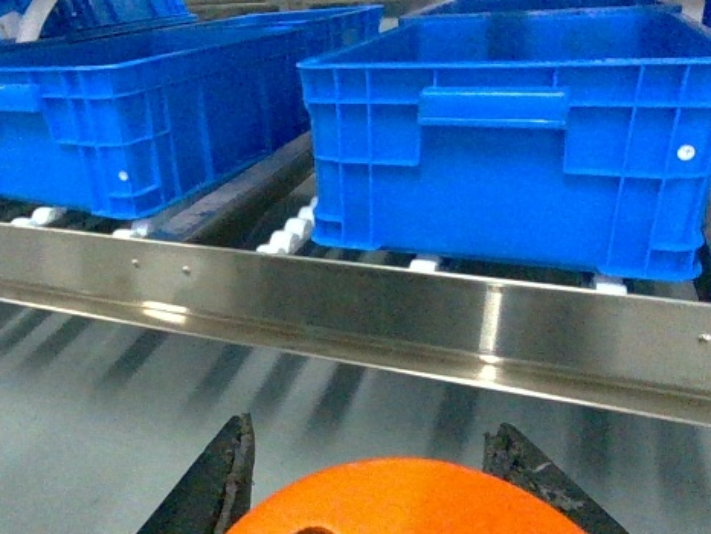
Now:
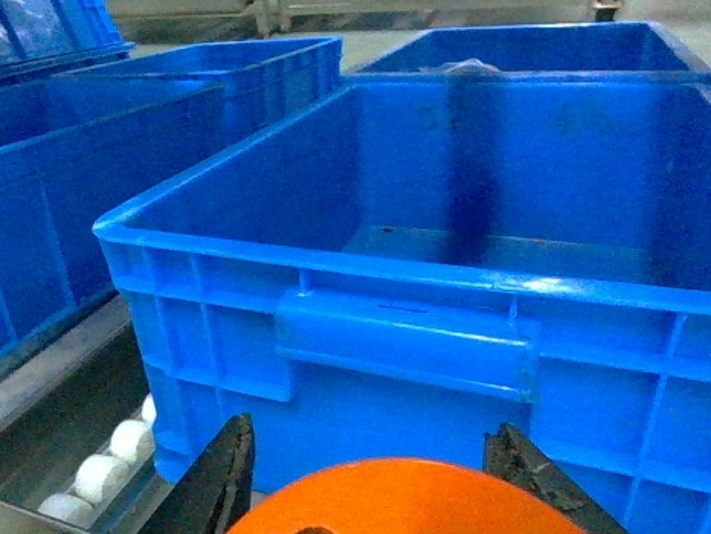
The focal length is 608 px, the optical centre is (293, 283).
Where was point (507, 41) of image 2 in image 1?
[522, 5]
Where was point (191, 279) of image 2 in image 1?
[361, 90]
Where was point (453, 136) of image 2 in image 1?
[489, 59]
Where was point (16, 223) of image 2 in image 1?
[184, 108]
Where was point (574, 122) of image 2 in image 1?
[580, 44]
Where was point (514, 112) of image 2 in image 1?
[536, 38]
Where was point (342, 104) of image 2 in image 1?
[405, 34]
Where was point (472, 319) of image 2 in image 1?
[533, 88]
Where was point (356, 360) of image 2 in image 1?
[467, 119]
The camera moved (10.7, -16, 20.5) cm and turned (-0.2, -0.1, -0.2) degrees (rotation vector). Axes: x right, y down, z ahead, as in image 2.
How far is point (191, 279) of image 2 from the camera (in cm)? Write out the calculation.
Same point in image 1: (361, 90)
Lens distortion: small
With the camera's turn undone = (361, 90) rotated by (0.2, 0.1, 0.2) degrees = (363, 88)
Shift in y = 88 - 279 = -191 px
Pixels from centre = 88 - 283 = -195 px
Depth = (focal length * move down - pixels from centre * move ahead) / shift = (608 * (-16) - (-195) * 20.5) / (-191) = (-9728 - (-3997.5)) / (-191) = -5730.5 / (-191) = 30.0 cm
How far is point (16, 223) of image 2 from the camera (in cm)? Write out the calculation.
Same point in image 1: (184, 108)
Lens distortion: small
With the camera's turn undone = (184, 108) rotated by (0.2, 0.1, 0.2) degrees = (186, 105)
Shift in x = 186 - 16 = 170 px
Pixels from centre = 186 - 293 = -107 px
Depth = (focal length * move right - pixels from centre * move ahead) / shift = (608 * 10.7 - (-107) * 20.5) / 170 = (6505.6 - (-2193.5)) / 170 = 8699.1 / 170 = 51.2 cm
